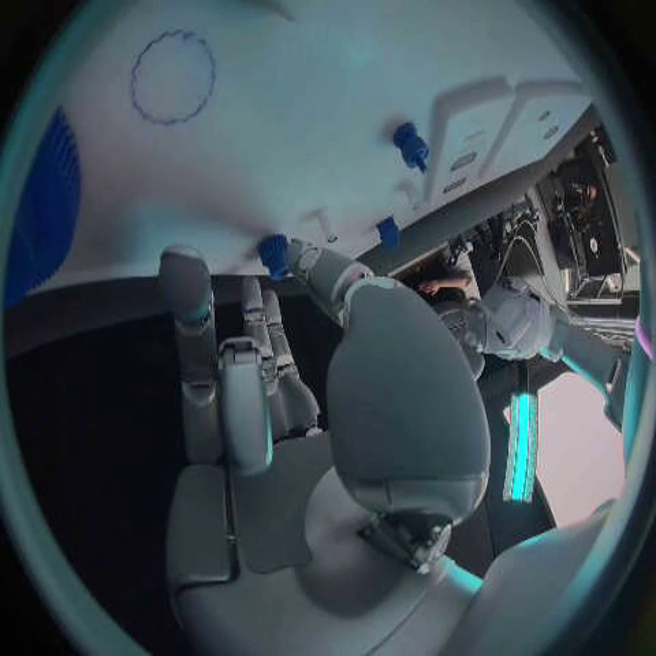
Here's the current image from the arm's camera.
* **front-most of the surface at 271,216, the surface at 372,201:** the surface at 271,216
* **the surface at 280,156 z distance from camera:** 2.6 inches
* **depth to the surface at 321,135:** 2.5 inches
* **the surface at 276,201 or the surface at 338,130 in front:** the surface at 338,130
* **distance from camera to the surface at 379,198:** 5.3 inches
